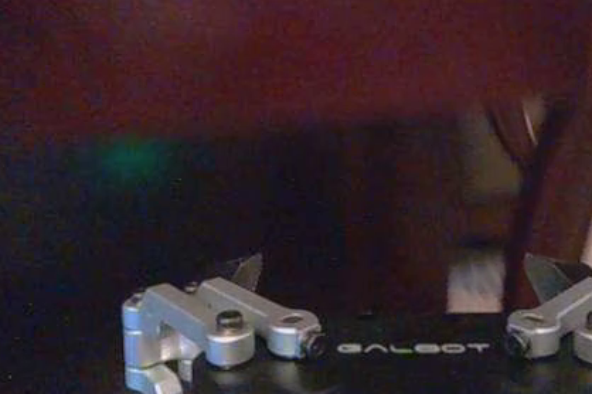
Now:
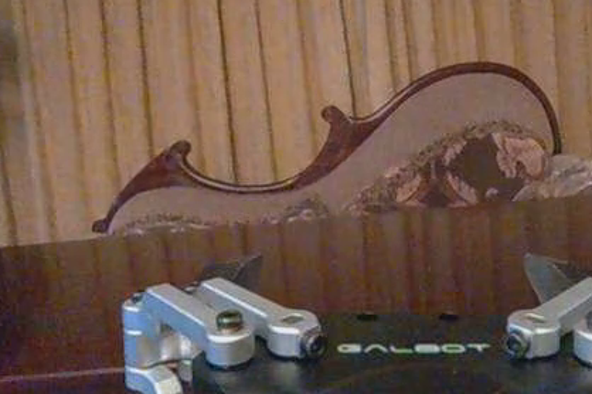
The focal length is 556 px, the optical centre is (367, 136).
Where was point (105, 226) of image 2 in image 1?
out of view
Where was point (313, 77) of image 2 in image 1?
out of view
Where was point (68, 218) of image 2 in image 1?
out of view
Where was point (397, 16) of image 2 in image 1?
out of view
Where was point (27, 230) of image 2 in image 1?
out of view
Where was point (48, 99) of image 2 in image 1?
out of view
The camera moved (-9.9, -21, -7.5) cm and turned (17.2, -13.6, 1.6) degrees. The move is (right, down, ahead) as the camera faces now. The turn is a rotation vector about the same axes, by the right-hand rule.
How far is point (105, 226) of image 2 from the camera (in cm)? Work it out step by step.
In image 1: out of view, so can't triangulate
Estimated depth ≈ 193.8 cm
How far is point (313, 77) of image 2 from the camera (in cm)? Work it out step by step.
In image 1: out of view, so can't triangulate
Estimated depth ≈ 250.8 cm
